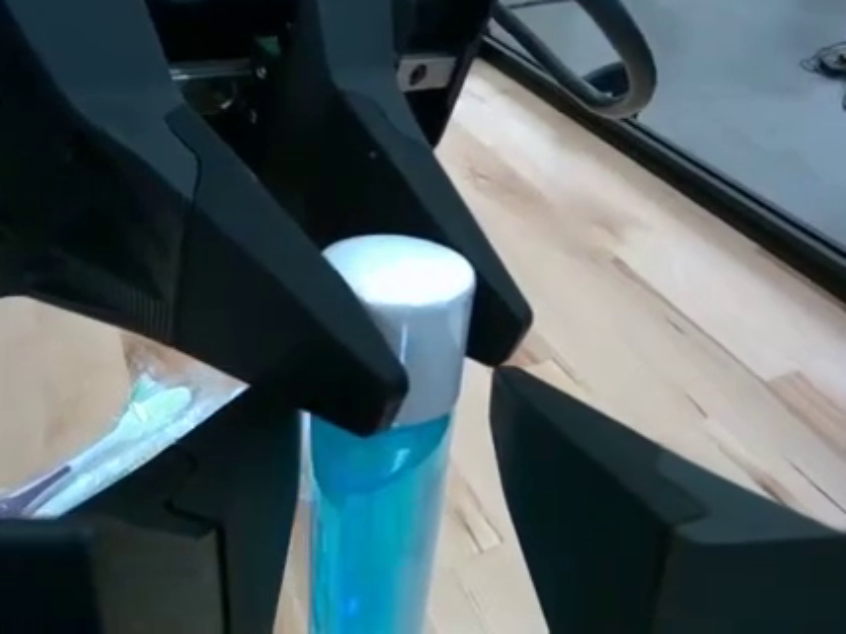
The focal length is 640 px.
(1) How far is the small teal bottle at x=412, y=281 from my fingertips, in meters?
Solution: 0.029
